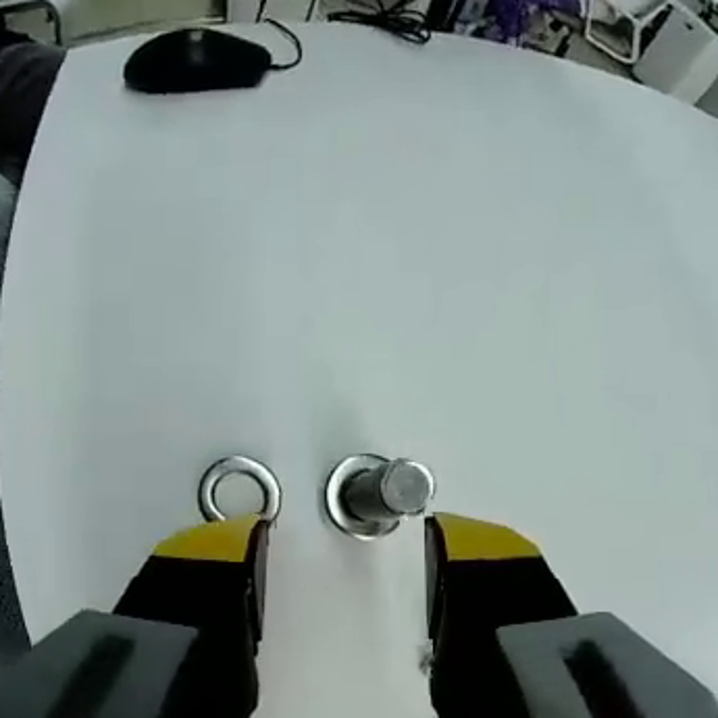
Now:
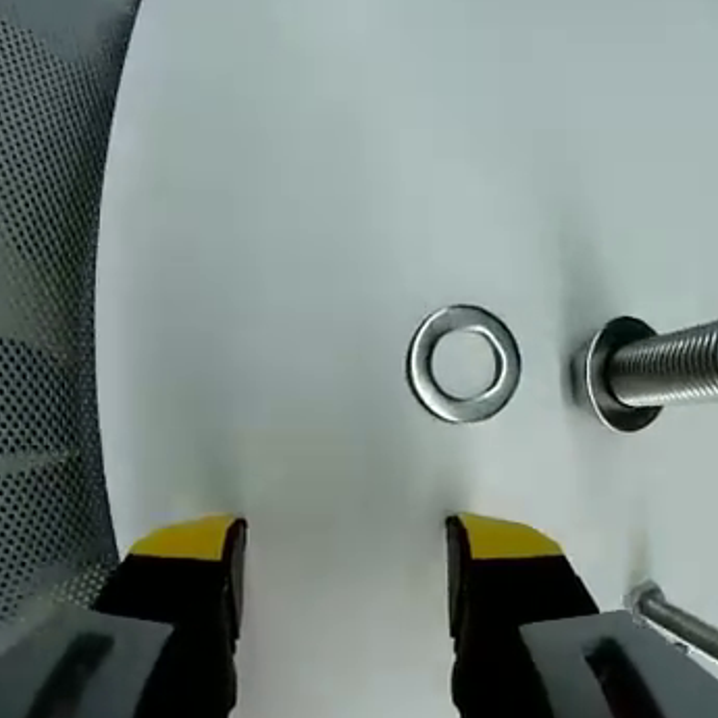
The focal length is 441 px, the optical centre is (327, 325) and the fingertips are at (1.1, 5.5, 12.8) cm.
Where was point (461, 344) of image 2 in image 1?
[235, 482]
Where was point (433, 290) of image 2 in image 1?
[215, 444]
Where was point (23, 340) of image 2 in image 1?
out of view
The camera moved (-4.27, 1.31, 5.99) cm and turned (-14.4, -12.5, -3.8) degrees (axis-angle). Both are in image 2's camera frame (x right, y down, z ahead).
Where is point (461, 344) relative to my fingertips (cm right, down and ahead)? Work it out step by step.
Match in image 1: (235, 482)
Lens distortion: too large to triangulate
Depth ≈ 13.2 cm
Right of the camera = (x - centre x) · depth / focal length = (461 - 327) · 13.2 / 441 = 4.0 cm
Down from the camera = (y - centre y) · depth / focal length = (344 - 325) · 13.2 / 441 = 0.6 cm
Offset = (right, down, depth) - fingertips = (4.0, 0.6, 13.2) - (1.1, 5.5, 12.8) = (2.9, -4.9, 0.4) cm
Between the fingers? no
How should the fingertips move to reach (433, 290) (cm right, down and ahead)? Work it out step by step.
Match in image 1: (215, 444)
Lens distortion: too large to triangulate
Depth ≈ 13.5 cm
Right of the camera = (x - centre x) · depth / focal length = (433 - 327) · 13.5 / 441 = 3.2 cm
Down from the camera = (y - centre y) · depth / focal length = (290 - 325) · 13.5 / 441 = -1.1 cm
Offset = (right, down, depth) - fingertips = (3.2, -1.1, 13.5) - (1.1, 5.5, 12.8) = (2.1, -6.6, 0.7) cm
Between the fingers? no
